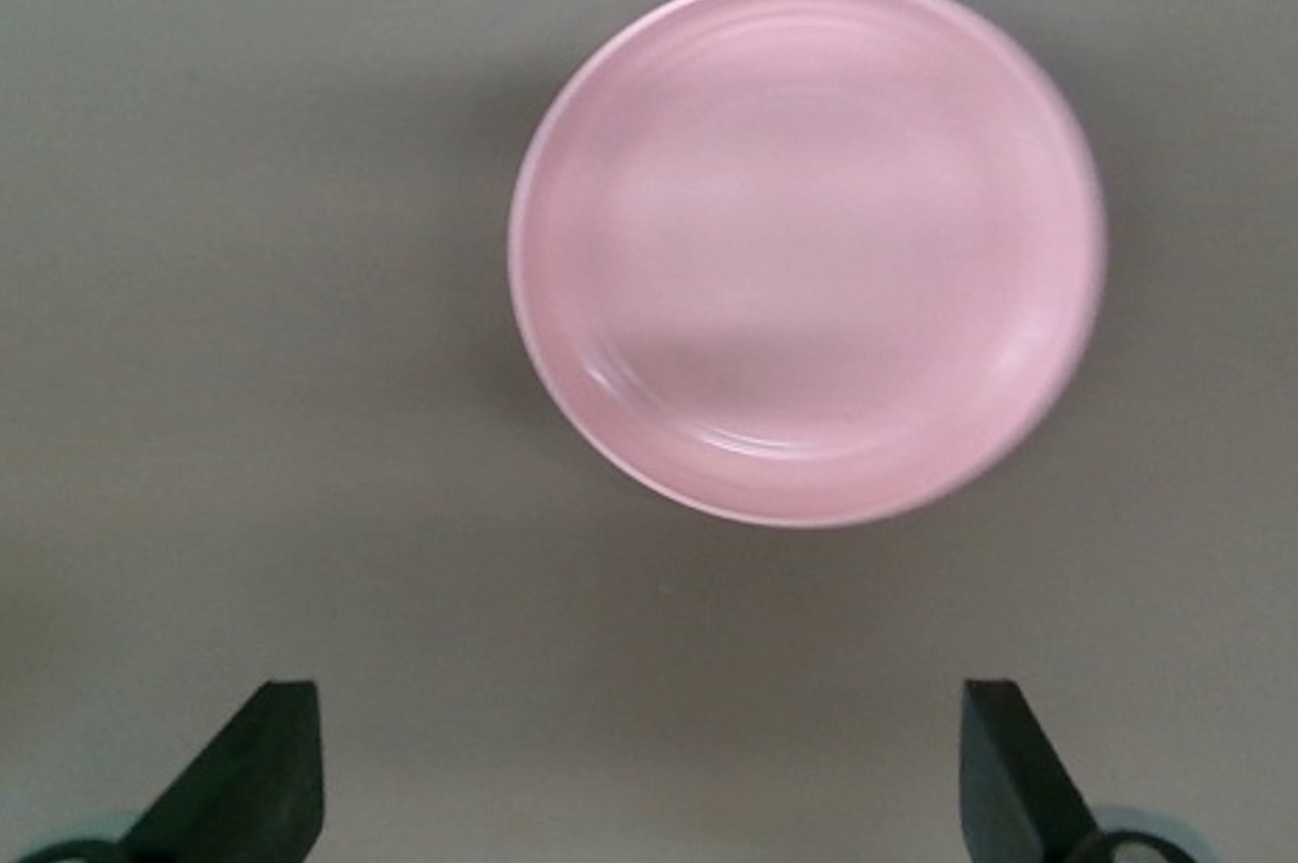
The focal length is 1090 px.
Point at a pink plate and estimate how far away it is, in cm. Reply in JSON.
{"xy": [805, 245], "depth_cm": 38.9}
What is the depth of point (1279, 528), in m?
0.425
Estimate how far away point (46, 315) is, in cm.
40.6
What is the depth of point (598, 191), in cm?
37.8
